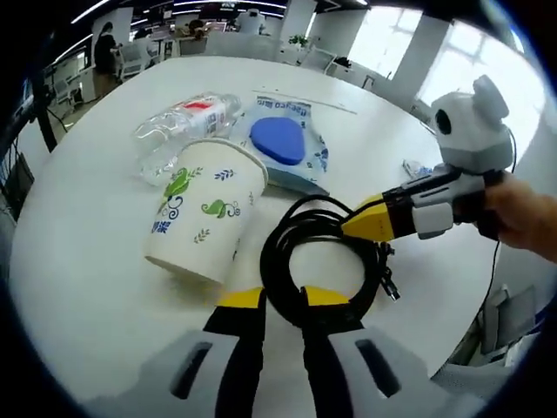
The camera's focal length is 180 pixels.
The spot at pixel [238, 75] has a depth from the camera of 43.7 centimetres.
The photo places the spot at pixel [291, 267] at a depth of 14.1 centimetres.
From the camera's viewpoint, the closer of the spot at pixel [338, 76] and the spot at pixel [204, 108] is the spot at pixel [204, 108].
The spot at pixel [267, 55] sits 209.3 centimetres from the camera.
